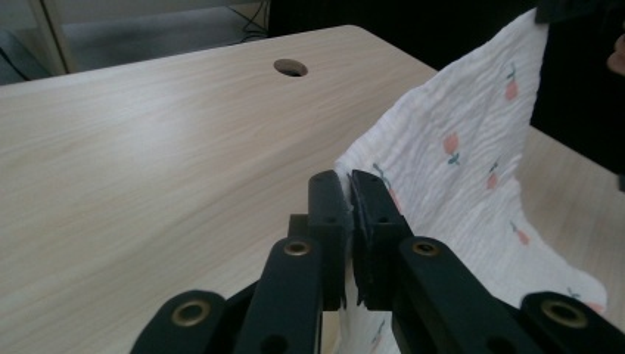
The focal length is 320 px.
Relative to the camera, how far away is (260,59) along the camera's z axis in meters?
0.449

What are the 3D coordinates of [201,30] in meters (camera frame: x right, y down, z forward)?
(-0.647, -0.853, 1.846)

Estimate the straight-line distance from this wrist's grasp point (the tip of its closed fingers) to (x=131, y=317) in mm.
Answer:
168

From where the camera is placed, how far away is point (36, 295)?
194mm

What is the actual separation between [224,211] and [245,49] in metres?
0.289

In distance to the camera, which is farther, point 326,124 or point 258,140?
point 326,124

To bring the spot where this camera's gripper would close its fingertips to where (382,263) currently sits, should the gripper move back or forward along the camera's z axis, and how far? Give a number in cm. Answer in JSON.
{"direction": "back", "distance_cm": 3.6}

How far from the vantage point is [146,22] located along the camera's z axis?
1756 mm

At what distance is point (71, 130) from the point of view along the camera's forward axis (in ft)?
0.947

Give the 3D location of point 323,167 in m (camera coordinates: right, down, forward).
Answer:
(0.011, -0.010, 0.328)

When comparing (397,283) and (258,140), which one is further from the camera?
(258,140)

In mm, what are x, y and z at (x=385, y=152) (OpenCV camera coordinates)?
(33, -11, 146)

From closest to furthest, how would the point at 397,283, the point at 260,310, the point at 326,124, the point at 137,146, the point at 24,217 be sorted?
the point at 260,310, the point at 397,283, the point at 24,217, the point at 137,146, the point at 326,124

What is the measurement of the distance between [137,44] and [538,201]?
5.917 feet

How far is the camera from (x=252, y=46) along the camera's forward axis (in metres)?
0.470

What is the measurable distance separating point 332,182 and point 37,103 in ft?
1.119

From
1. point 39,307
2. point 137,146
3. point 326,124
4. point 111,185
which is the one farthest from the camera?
point 326,124

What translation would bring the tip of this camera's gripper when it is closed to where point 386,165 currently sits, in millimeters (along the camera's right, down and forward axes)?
(25, -13, 34)

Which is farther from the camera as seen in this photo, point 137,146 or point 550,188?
point 550,188

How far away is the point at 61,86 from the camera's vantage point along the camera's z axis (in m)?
0.324

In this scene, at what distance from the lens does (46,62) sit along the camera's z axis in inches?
48.11

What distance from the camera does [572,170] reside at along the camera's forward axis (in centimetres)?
43.2

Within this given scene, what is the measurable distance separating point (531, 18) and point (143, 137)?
0.336m

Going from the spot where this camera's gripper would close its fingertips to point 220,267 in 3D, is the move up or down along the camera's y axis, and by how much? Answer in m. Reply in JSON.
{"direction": "down", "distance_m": 0.058}

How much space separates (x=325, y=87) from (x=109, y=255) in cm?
32.0

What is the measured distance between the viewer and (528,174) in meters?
0.401

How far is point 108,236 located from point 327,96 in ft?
0.972
